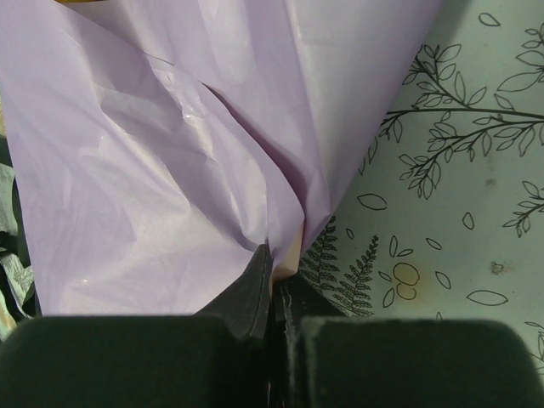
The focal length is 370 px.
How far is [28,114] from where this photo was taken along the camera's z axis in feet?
0.837

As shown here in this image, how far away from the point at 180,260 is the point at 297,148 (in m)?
0.091

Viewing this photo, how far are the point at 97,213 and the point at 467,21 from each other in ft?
0.705

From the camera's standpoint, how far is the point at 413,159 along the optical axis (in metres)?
0.113

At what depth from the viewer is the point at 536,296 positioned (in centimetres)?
10.0

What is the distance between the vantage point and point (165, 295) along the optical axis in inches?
8.09

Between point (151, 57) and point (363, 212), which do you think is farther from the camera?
point (151, 57)

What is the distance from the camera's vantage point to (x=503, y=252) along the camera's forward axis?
0.103 meters

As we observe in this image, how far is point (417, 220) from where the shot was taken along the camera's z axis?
11.6 cm

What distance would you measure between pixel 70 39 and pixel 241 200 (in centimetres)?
13.6

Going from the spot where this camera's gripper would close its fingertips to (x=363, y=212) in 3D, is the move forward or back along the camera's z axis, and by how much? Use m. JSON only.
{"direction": "back", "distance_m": 0.021}

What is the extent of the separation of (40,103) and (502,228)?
269 millimetres

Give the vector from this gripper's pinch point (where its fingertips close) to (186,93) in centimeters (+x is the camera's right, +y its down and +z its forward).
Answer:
(-4.0, -7.0, 1.7)

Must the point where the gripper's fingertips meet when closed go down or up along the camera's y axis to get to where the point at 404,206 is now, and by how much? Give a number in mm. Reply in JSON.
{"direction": "up", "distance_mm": 19}

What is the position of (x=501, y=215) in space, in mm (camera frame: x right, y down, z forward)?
(64, 3, 102)

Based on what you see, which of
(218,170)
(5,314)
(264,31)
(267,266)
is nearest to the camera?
(267,266)

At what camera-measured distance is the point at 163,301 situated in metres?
0.209

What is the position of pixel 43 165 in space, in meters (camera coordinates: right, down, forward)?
(-0.159, -0.027, 0.257)

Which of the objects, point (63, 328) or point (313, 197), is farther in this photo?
point (313, 197)

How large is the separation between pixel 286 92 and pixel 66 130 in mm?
164

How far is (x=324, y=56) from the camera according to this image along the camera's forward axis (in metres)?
0.121

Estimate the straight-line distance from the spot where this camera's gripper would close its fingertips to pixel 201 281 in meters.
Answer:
0.056

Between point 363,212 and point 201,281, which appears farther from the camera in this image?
point 201,281

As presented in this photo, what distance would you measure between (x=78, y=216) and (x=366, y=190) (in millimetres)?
200

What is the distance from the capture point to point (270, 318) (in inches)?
3.06

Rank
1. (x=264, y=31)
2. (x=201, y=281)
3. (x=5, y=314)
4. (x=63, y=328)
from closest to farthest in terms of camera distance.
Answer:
(x=63, y=328) → (x=264, y=31) → (x=201, y=281) → (x=5, y=314)

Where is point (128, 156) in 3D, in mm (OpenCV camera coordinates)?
(-75, -25, 194)
